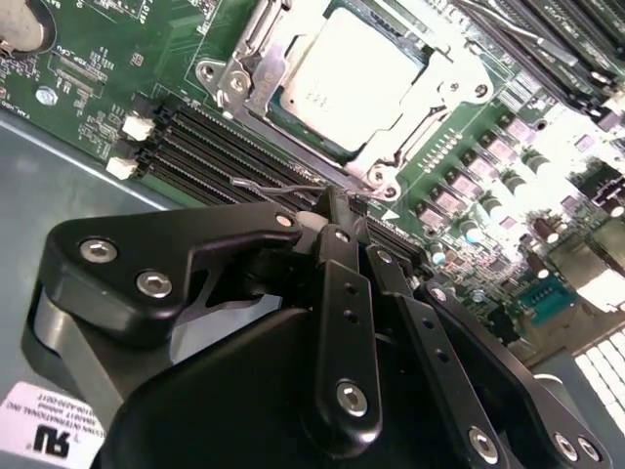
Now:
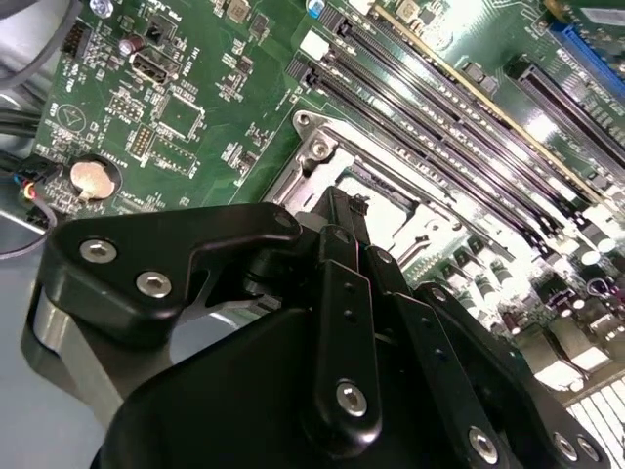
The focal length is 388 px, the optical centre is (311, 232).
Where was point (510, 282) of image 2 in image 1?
[547, 170]
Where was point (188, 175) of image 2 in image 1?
[139, 18]
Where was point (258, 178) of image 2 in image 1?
[227, 20]
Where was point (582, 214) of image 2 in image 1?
out of view
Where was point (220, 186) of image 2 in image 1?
[180, 34]
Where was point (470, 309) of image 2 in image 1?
[496, 209]
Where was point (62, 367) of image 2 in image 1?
on the gripper
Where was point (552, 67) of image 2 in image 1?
out of view
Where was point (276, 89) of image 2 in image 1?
out of view
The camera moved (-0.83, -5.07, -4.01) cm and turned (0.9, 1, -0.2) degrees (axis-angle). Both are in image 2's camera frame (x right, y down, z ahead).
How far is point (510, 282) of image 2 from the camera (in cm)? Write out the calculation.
Same point in image 1: (547, 170)
Lens distortion: small
With the camera's turn undone = (547, 170) rotated by (-0.9, -1, 0.2) degrees = (537, 178)
Shift in y = 178 - 282 = -104 px
Pixels from centre = 178 - 232 = -54 px
Depth = (focal length * move down - pixels from centre * move ahead) / shift = (388 * (-5.07) - (-54) * (-4.01)) / (-104) = (-1967.16 - 216.54) / (-104) = -2183.7 / (-104) = 21.0 cm
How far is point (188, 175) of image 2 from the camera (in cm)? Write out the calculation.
Same point in image 1: (139, 18)
Lens distortion: small
With the camera's turn undone = (139, 18) rotated by (-0.9, -1, 0.2) degrees = (133, 24)
Shift in y = 24 - 175 = -151 px
Pixels from centre = 24 - 232 = -208 px
Depth = (focal length * move down - pixels from centre * move ahead) / shift = (388 * (-5.07) - (-208) * (-4.01)) / (-151) = (-1967.16 - 834.08) / (-151) = -2801.24 / (-151) = 18.6 cm
